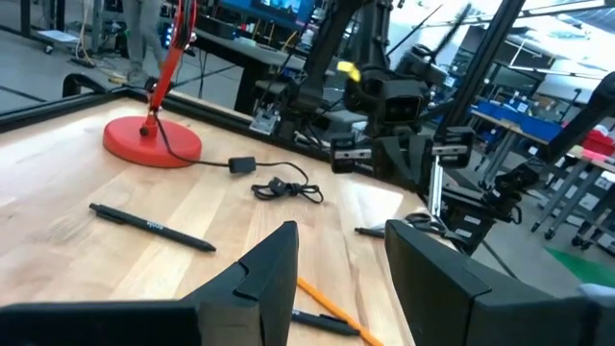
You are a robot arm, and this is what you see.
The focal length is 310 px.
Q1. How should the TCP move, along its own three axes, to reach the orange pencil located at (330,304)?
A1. 0.4 in to the right; 7.5 in down; 6.8 in forward

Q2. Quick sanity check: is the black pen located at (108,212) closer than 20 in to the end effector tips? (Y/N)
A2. Y

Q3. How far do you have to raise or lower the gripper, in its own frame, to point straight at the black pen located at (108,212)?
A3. 3.9 in down

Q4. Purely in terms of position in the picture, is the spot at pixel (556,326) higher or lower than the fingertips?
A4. lower

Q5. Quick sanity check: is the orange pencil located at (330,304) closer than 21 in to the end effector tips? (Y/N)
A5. Y

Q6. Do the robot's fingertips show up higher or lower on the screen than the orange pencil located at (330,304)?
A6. higher

